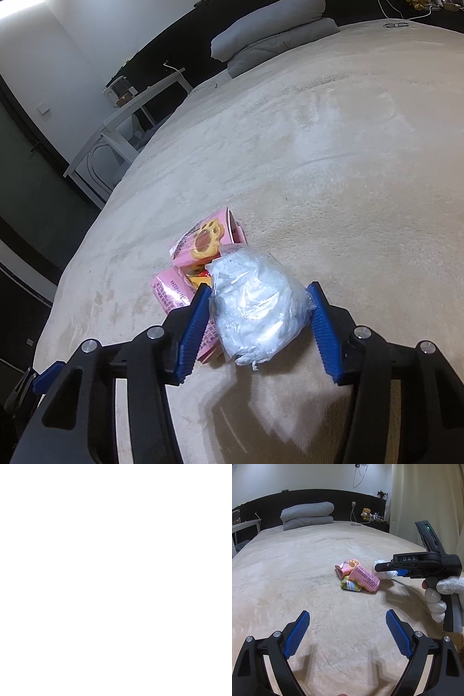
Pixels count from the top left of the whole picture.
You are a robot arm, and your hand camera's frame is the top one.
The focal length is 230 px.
(1) Which is the more distant of the white crumpled plastic wad located at (257,306) and the point at (200,53)?
Solution: The point at (200,53)
(2) Estimate depth: the point at (361,148). No need to be exact.
Solution: ~0.18 meters
(3) Next, the distance between the point at (266,178) and the white crumpled plastic wad located at (257,306). No need to be exact.
Solution: ~0.15 meters
(4) What's the camera's distance to the point at (266,178)? No need to be exact.
Solution: ~0.23 meters
(5) camera to the point at (310,154) distance pls
No need to be exact.
Solution: ~0.21 meters
